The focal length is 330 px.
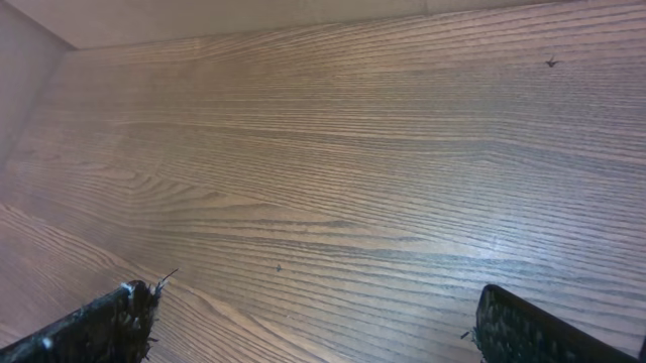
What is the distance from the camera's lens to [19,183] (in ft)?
2.208

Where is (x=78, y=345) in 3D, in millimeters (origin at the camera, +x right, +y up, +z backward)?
(-48, -33, -64)

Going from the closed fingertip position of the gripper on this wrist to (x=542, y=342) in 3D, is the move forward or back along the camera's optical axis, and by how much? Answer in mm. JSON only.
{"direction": "back", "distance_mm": 27}

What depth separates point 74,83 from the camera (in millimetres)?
722

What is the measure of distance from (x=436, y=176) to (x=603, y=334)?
0.535 feet

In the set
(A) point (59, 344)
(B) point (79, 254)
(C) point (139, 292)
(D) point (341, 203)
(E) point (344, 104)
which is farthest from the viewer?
(B) point (79, 254)

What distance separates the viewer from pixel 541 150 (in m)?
0.279

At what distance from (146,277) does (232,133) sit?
22.2 centimetres

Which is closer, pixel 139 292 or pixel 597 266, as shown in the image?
pixel 139 292

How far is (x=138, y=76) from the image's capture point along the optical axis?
0.610 metres

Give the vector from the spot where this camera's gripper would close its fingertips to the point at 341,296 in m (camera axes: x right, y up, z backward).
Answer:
(0.020, -0.076, -0.216)

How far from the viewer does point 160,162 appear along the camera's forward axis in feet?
1.621

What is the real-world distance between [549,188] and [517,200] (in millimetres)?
26

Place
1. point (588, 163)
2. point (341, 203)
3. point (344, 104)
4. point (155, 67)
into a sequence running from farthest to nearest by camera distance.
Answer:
point (155, 67) > point (344, 104) > point (341, 203) > point (588, 163)

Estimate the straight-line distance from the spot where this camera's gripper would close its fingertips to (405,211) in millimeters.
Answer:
232

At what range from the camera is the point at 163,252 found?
430 millimetres

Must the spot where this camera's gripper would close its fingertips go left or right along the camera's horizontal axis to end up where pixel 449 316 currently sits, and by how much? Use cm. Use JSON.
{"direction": "right", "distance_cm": 10.7}

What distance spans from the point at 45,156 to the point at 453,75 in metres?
0.772

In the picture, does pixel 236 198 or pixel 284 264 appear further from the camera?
pixel 236 198

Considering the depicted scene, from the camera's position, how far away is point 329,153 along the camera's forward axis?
0.370 metres

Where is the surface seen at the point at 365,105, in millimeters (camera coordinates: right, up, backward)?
(52, 84, -371)

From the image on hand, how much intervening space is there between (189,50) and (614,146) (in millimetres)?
586

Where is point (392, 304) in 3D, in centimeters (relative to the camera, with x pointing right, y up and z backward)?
(6.4, -11.0, -29.0)

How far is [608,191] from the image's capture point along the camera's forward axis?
25.0cm

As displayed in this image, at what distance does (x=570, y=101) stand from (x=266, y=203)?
31.3 cm

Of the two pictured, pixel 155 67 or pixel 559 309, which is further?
pixel 155 67

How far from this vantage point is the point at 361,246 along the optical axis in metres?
0.319
